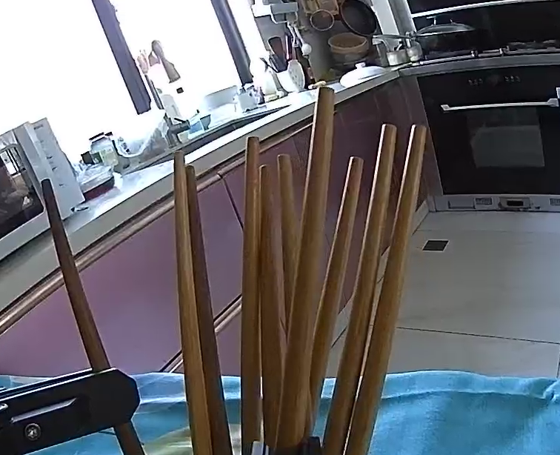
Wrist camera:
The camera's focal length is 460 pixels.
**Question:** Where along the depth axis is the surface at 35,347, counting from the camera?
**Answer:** roughly 71.6 cm

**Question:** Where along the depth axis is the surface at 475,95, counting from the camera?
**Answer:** roughly 197.1 cm

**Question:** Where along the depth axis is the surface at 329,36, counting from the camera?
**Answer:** roughly 256.8 cm

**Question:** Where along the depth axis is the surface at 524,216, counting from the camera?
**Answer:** roughly 202.1 cm

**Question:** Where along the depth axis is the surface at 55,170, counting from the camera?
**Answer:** roughly 98.9 cm

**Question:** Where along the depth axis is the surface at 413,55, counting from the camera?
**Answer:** roughly 233.6 cm

